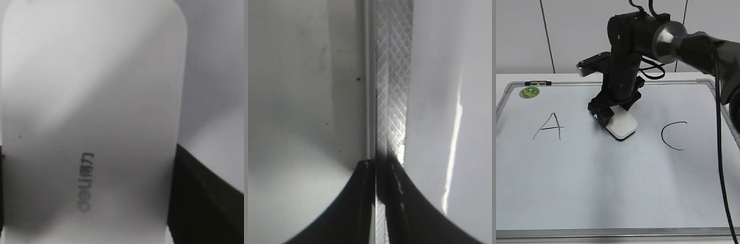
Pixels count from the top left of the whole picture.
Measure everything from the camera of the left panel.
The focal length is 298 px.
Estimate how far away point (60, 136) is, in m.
0.100
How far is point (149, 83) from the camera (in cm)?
9.7
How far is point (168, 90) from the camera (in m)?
0.098
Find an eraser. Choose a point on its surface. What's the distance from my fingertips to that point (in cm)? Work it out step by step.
Where the fingertips would meet: pixel (84, 163), depth ≈ 12.1 cm
Eraser: pixel (89, 106), depth ≈ 9.9 cm
Forward = object depth − fingertip depth = 9.9 − 12.1 = -2.2 cm
Right of the fingertips ≈ 0.2 cm
Down from the fingertips ≈ -2.4 cm
Straight-line distance = √(forward² + right² + down²) = √((-2.2)² + 0.2² + (-2.4)²) = 3.3 cm
